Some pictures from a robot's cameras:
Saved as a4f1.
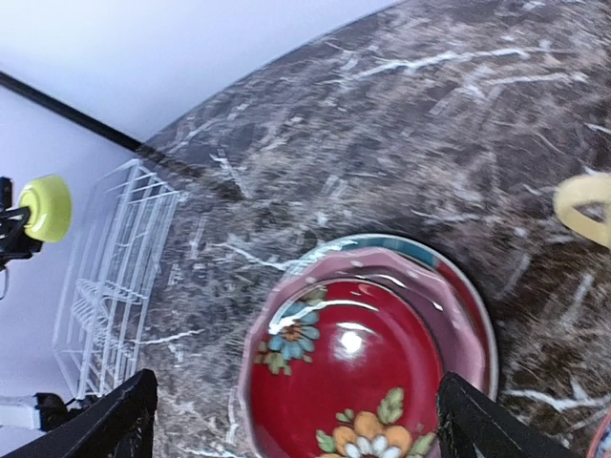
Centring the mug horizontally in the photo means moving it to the left.
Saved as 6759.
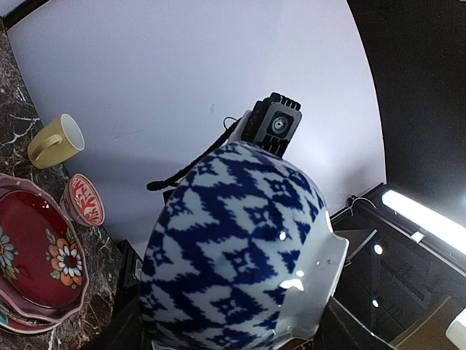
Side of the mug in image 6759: left.
